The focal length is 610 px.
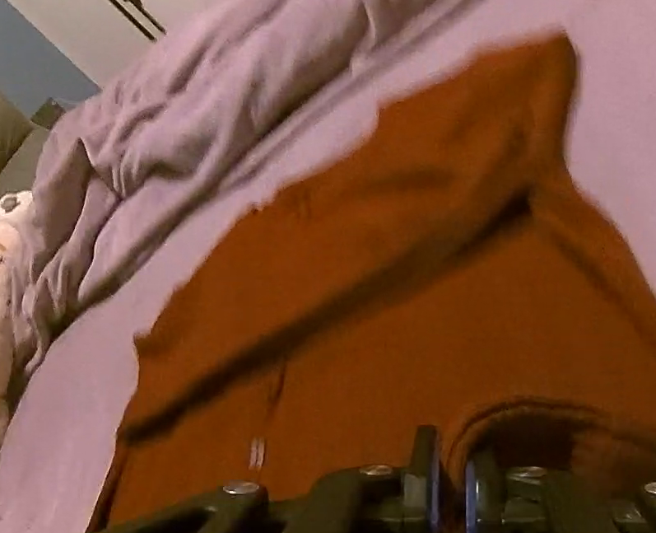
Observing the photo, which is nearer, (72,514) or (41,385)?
(72,514)

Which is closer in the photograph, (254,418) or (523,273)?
(523,273)

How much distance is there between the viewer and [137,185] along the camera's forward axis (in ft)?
2.935

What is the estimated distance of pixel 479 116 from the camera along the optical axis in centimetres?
39.2

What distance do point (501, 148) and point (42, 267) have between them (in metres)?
0.885

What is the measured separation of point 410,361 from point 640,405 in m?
0.128

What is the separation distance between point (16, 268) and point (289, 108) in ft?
2.093

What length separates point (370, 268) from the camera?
0.361m

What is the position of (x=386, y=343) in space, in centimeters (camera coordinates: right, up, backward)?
(3.1, -4.1, -32.3)

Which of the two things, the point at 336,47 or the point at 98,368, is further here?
the point at 98,368

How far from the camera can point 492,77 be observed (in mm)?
398

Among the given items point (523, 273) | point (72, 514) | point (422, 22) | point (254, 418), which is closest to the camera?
point (523, 273)

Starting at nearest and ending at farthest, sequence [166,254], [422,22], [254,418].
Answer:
[254,418]
[422,22]
[166,254]

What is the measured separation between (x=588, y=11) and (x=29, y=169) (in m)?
1.939

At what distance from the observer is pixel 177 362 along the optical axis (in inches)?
19.94

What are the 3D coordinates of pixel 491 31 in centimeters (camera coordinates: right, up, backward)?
(13.6, 20.8, -49.8)

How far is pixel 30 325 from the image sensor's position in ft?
3.289

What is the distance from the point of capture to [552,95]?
1.126ft

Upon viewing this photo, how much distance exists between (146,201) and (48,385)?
0.328 meters

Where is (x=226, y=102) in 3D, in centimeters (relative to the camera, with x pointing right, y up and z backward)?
(-13.0, 20.1, -73.7)

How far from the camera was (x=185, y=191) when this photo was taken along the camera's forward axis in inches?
31.78

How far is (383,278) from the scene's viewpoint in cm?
35.2

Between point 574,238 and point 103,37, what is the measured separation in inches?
106.44
